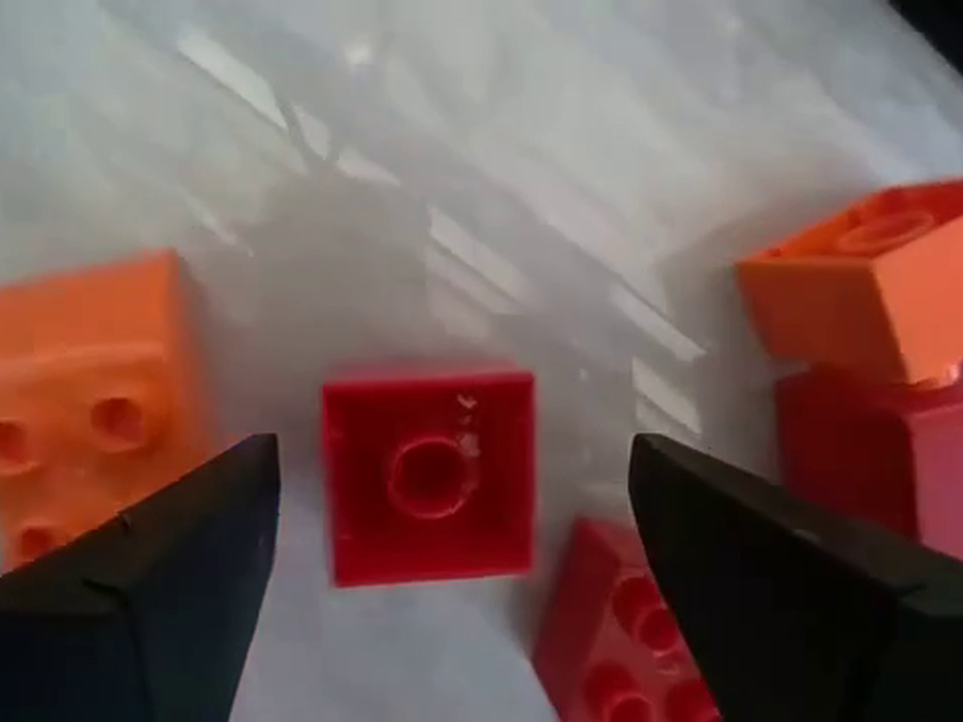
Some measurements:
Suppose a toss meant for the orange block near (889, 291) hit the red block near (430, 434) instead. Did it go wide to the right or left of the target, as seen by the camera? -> left
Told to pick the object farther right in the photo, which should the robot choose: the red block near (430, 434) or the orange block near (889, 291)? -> the orange block
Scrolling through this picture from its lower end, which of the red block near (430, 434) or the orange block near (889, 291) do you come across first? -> the red block
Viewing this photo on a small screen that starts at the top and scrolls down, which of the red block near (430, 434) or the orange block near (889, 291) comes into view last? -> the red block
